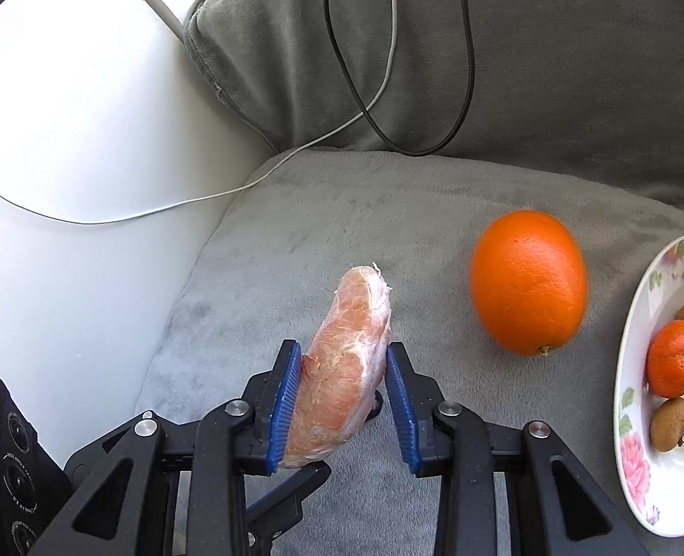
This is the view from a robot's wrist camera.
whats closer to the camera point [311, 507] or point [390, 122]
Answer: point [311, 507]
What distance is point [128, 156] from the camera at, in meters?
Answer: 0.223 metres
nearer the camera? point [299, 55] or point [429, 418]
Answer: point [429, 418]
